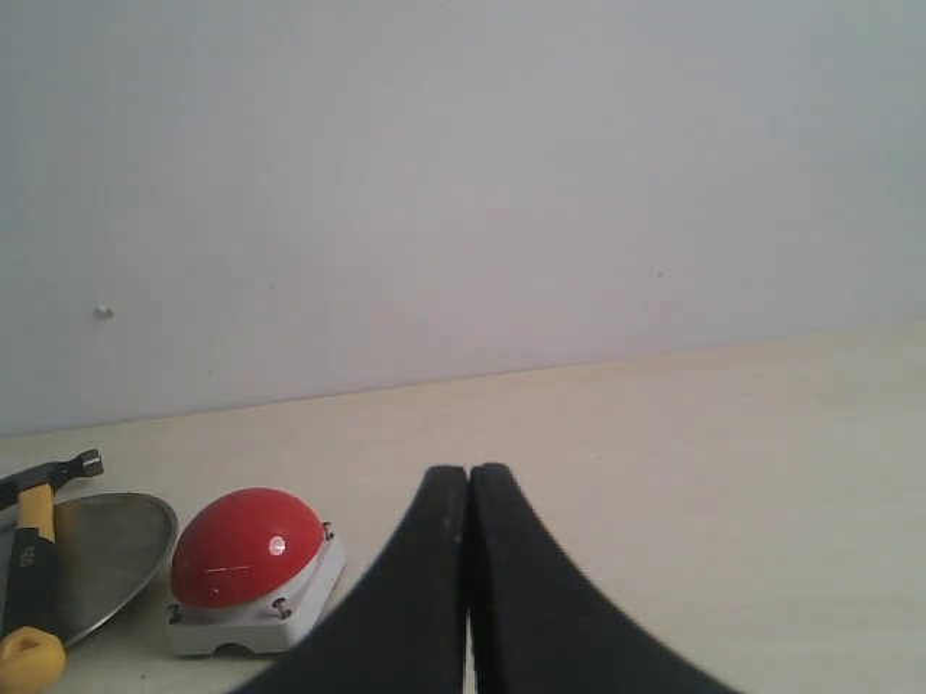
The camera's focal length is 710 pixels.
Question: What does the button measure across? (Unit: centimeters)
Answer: approximately 10.1 cm

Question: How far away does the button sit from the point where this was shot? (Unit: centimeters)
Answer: approximately 40.9 cm

